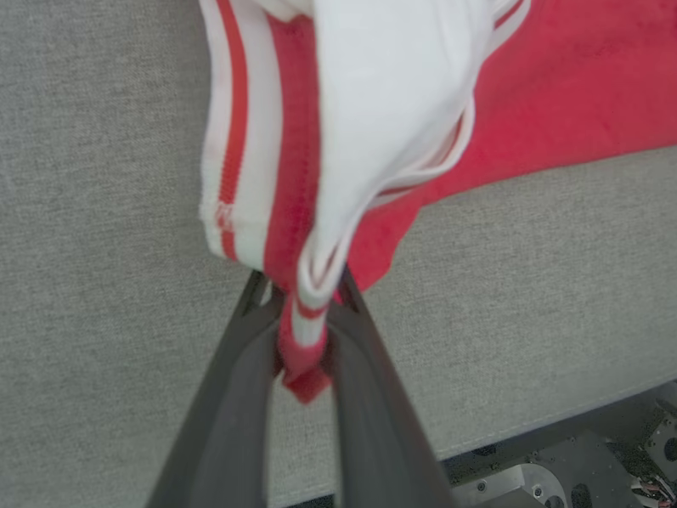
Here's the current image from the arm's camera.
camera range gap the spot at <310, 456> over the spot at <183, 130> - 32 mm
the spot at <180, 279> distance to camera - 151 mm
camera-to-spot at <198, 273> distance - 153 mm
